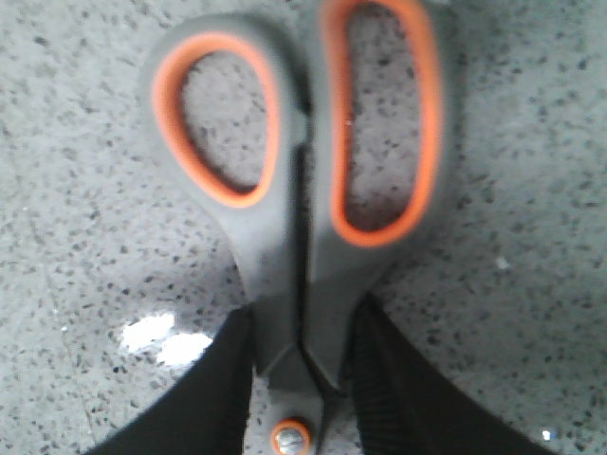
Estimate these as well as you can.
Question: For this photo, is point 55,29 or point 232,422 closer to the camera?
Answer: Point 232,422.

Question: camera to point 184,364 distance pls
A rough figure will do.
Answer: Roughly 13 cm.

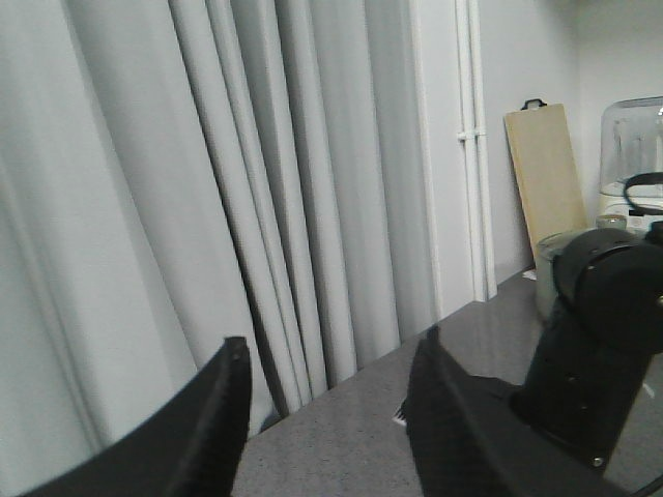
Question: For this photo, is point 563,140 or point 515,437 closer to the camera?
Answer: Point 515,437.

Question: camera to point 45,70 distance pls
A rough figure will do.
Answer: Roughly 51 cm.

